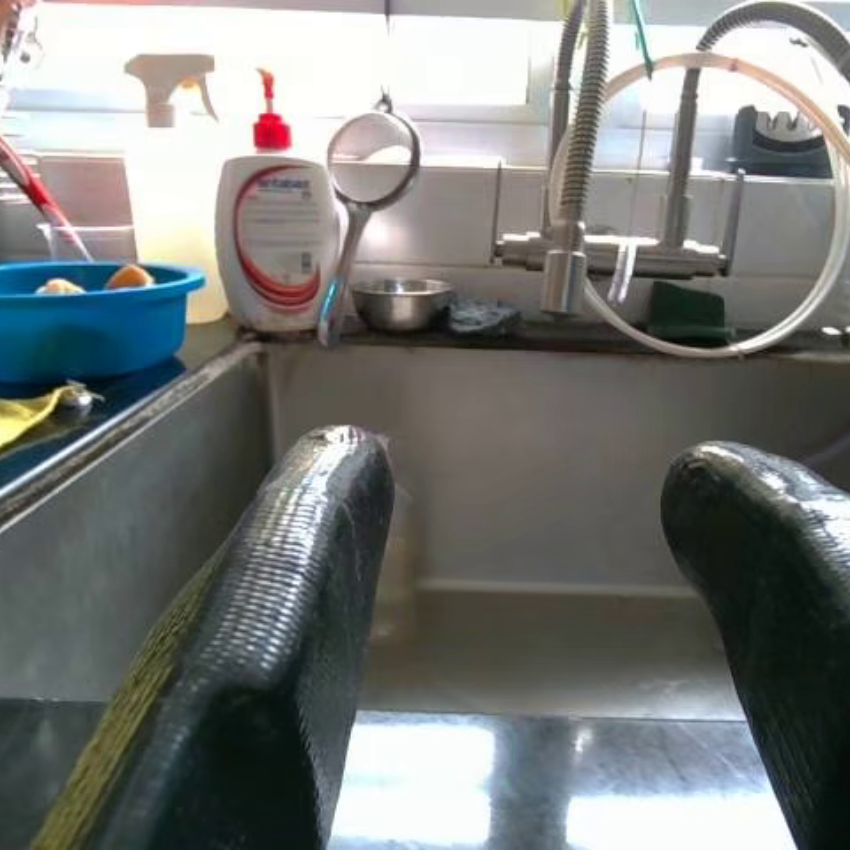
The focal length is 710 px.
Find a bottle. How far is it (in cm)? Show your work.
Pixel: (280, 213)
Edges: (279, 115), (279, 330)
Apparent size = 330 - 115 = 215 px
Real size: about 16.0 cm
Depth = focal length * real size / apparent size = 710 * 16.0 / 215 = 52.8 cm
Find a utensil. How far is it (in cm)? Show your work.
Pixel: (399, 305)
Edges: (355, 305), (448, 305)
Apparent size = 448 - 355 = 93 px
Real size: about 7.5 cm
Depth = focal length * real size / apparent size = 710 * 7.5 / 93 = 57.3 cm
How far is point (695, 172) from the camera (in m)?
0.559
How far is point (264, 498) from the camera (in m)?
0.074
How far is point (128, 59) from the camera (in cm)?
53.5
